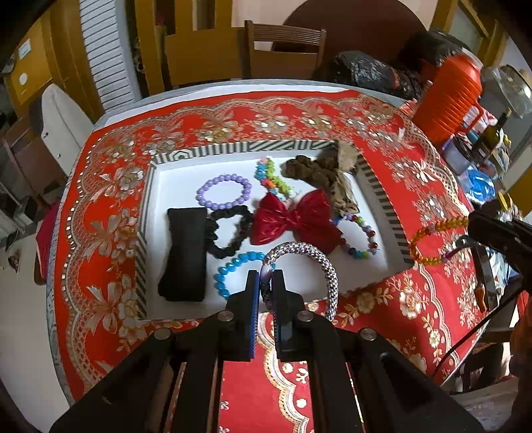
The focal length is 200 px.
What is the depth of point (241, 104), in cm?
40.4
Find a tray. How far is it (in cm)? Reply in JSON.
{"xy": [174, 176], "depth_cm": 28.2}
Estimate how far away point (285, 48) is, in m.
0.754
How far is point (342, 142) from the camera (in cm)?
28.7
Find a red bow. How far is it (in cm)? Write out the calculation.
Location: (309, 223)
Endpoints: (255, 212), (331, 223)
Span in pixels = sqrt((331 - 255)^2 + (223 - 212)^2) = 77 px
Real span: about 9.5 cm
Distance from the camera = focal length * real span / span in pixels = 200 * 9.5 / 77 = 24.7 cm
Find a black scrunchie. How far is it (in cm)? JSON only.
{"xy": [211, 226], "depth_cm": 23.8}
